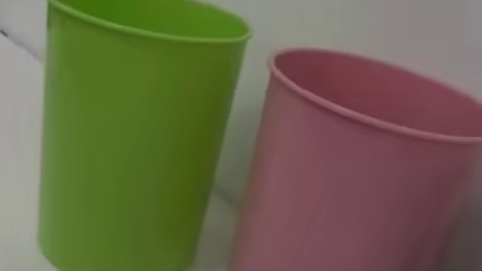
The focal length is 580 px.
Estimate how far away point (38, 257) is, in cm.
50.2
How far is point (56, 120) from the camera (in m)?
0.444
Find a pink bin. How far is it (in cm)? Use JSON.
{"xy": [350, 221], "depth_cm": 36.1}
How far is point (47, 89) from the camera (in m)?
0.446
